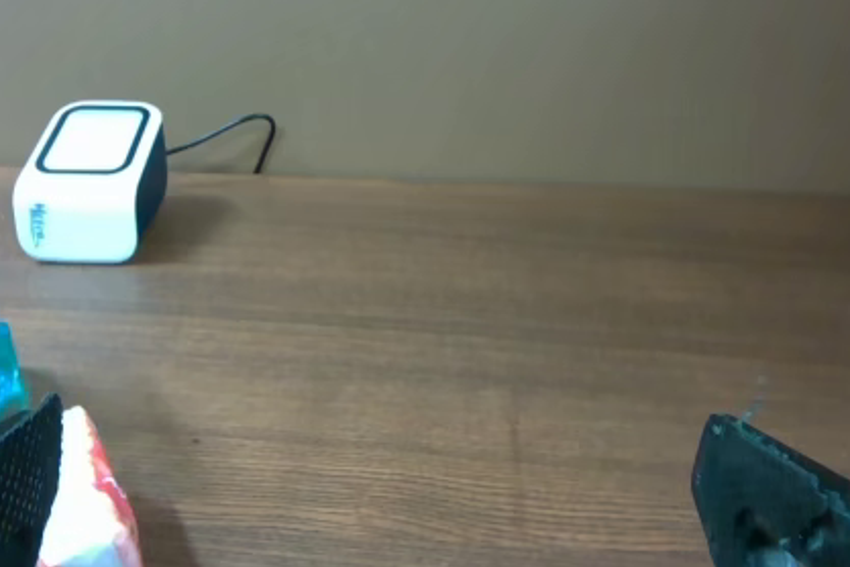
What lateral offset do the fingertips have to make up to be aligned with the scanner, in mm? Just the number. Use signs: + is right.
-204

So how far away from us is the scanner in this picture, in mm? Just the number.
473

